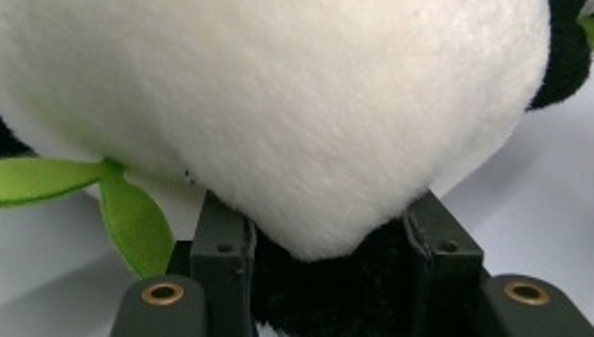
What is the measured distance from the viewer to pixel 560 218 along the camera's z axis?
24.0 cm

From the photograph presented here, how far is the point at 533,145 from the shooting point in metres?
0.263

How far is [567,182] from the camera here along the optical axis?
25.8 centimetres

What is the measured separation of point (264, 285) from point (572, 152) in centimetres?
24.3

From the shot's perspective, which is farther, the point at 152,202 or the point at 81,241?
the point at 81,241

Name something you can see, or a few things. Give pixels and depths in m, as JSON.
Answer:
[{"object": "green felt leaf", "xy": [118, 200], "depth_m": 0.105}]

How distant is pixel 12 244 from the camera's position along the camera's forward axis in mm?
134

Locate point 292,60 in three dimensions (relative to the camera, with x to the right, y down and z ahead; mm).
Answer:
(-1, -16, 77)

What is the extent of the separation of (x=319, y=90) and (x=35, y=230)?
0.104 metres

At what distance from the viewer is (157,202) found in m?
0.108

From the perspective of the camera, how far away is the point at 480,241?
210mm

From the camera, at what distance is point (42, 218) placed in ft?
0.463

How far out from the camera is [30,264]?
133 millimetres

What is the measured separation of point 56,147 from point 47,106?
0.012 m

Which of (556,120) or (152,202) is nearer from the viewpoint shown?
(152,202)

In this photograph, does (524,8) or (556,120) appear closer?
(524,8)

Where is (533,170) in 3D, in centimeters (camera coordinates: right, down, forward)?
(11.6, 0.1, 25.2)
